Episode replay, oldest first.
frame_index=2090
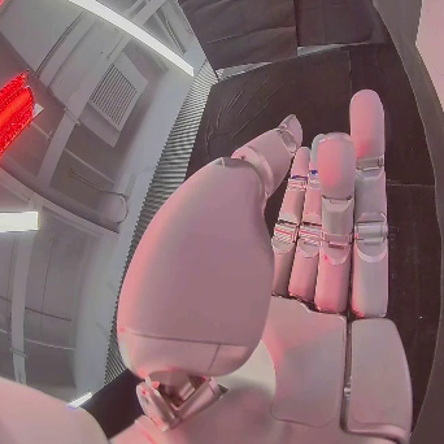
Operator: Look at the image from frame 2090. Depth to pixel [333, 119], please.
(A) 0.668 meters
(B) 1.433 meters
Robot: (A)
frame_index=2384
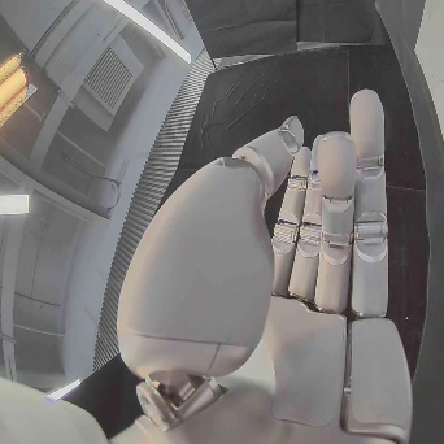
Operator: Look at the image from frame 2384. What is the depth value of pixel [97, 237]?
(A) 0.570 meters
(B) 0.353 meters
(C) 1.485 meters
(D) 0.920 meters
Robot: (C)
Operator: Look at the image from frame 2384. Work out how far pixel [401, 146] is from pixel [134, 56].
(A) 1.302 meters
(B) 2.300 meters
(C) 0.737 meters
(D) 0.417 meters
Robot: (B)
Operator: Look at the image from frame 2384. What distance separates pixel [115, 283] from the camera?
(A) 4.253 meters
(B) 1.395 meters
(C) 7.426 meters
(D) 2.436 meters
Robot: (B)
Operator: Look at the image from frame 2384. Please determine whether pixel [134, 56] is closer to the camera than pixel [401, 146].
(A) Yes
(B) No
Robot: (B)
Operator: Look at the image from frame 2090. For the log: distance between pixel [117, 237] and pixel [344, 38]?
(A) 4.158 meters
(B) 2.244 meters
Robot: (B)
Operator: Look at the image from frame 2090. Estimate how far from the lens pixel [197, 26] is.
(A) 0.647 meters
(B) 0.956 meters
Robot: (B)
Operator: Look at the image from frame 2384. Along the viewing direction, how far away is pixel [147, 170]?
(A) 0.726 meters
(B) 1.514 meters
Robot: (B)
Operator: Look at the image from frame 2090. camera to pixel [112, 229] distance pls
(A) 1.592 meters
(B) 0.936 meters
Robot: (A)
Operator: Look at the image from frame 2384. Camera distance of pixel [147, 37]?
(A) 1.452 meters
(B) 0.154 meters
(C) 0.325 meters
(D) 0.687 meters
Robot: (A)
